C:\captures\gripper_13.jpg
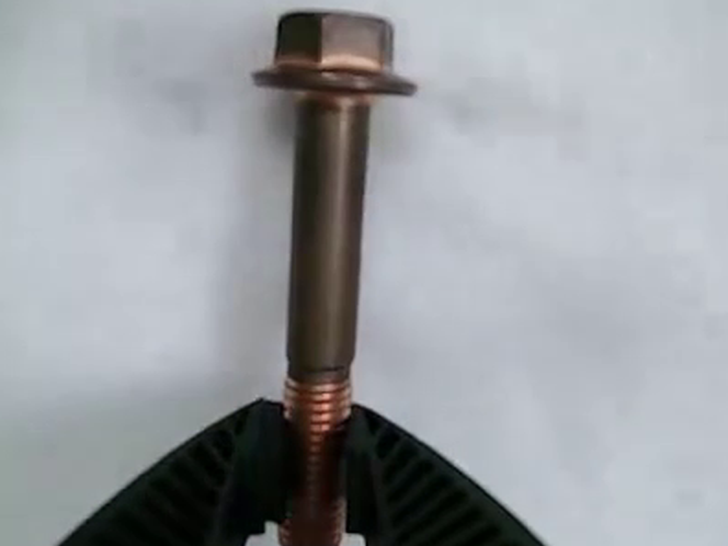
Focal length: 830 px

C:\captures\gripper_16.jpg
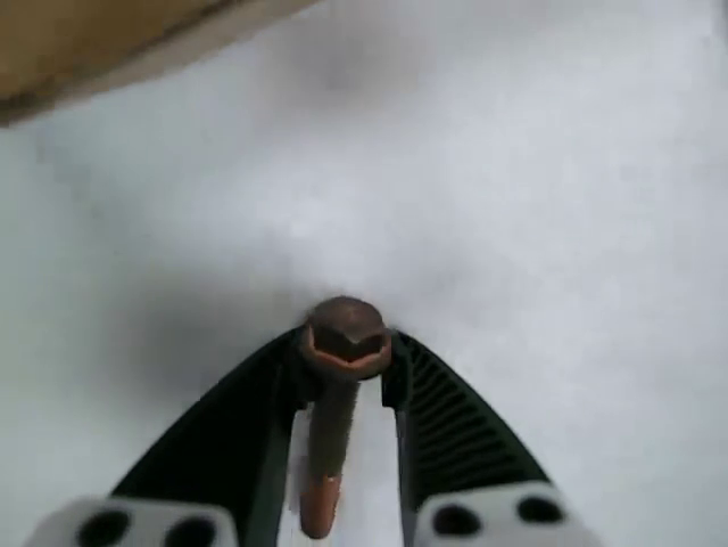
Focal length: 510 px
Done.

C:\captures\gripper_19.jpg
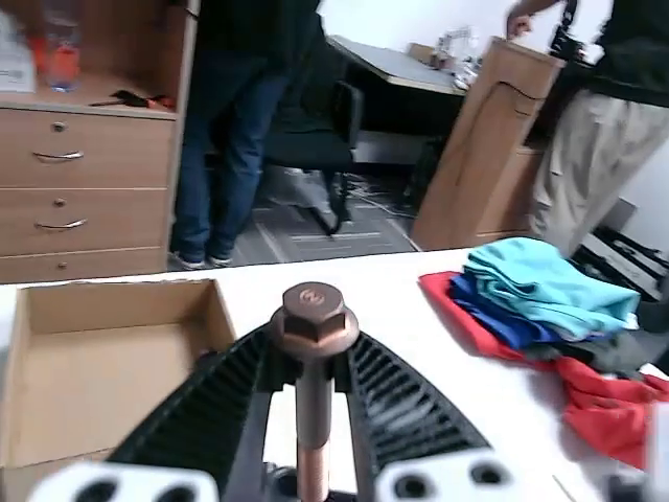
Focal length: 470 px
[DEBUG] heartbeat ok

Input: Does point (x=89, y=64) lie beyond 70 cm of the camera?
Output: yes
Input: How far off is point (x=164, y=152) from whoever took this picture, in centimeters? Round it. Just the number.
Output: 116
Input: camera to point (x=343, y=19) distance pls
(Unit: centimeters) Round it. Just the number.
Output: 221
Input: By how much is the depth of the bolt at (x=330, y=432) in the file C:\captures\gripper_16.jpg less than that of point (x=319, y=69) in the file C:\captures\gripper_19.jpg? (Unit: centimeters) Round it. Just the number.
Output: 188
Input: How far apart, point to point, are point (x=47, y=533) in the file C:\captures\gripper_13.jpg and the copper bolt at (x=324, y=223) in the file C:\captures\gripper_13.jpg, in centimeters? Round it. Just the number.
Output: 8
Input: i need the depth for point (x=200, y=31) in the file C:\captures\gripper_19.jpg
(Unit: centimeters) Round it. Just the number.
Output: 120
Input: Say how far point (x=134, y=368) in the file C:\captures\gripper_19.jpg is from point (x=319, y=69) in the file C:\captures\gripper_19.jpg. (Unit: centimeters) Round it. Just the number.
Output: 184
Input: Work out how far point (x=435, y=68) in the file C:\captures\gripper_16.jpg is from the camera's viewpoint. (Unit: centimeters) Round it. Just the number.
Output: 10
